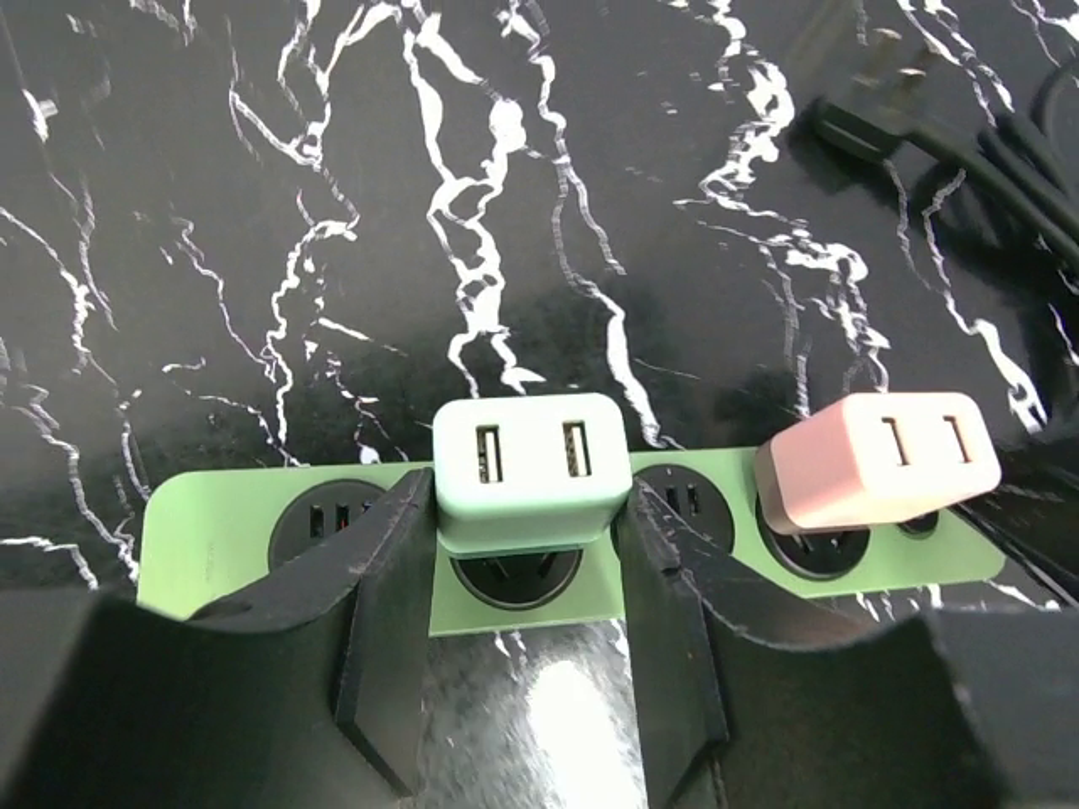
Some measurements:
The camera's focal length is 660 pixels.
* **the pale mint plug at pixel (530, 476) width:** 4.0 centimetres.
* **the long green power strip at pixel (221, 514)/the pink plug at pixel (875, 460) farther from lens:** The long green power strip.
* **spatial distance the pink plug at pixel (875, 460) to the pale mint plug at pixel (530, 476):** 7.8 centimetres.
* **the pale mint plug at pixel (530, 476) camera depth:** 13.2 centimetres.
